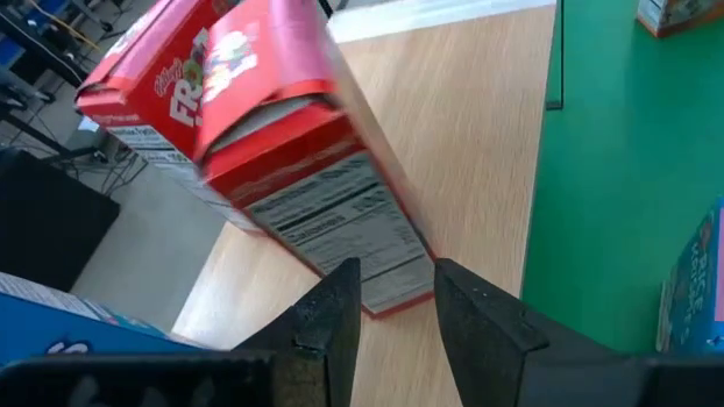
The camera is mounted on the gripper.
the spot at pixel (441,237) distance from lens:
7.5 inches
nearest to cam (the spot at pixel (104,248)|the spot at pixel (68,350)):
the spot at pixel (68,350)
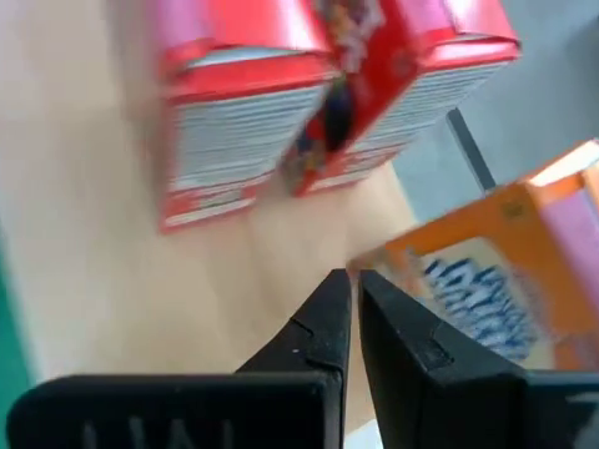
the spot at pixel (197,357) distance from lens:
7.2 inches
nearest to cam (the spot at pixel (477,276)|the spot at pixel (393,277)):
the spot at pixel (477,276)
